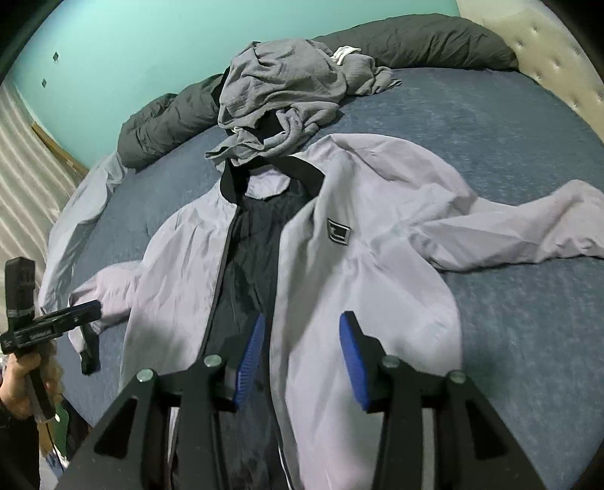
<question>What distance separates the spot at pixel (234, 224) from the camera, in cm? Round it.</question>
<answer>36</answer>
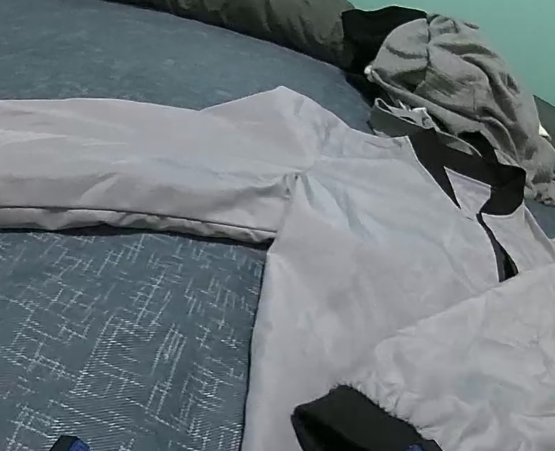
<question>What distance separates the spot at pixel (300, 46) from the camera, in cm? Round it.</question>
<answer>84</answer>
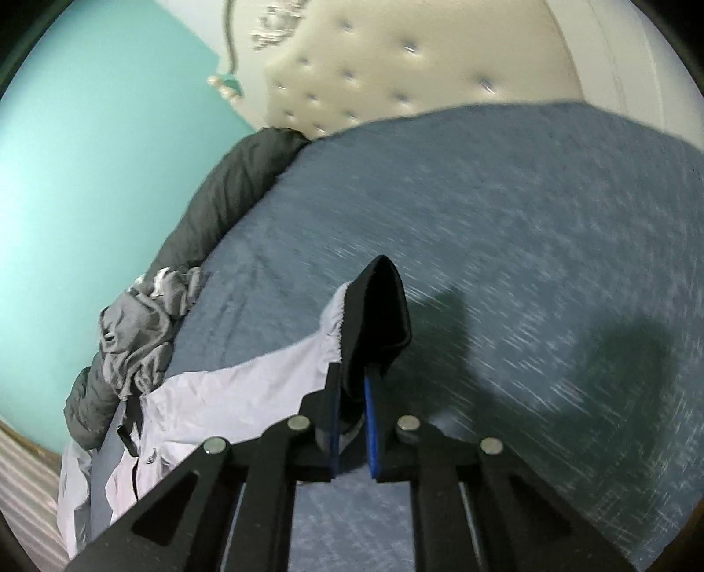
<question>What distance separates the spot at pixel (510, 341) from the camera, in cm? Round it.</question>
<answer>15</answer>
